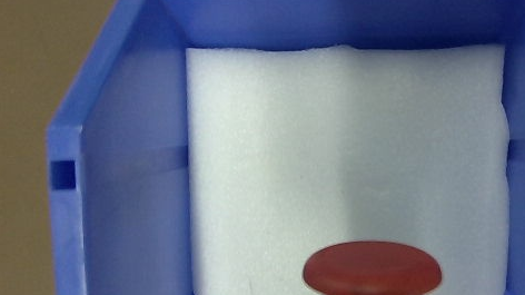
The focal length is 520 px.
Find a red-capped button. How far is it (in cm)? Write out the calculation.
Position in the image: (369, 279)
Edges: (304, 278), (441, 278)
Apparent size = 441 - 304 = 137 px
Actual size ~ 3.7 cm
Distance = focal length * actual size / apparent size = 520 * 3.7 / 137 = 14.0 cm
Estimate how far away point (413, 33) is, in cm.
26.8
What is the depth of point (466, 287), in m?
0.28
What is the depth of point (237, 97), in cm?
27.6
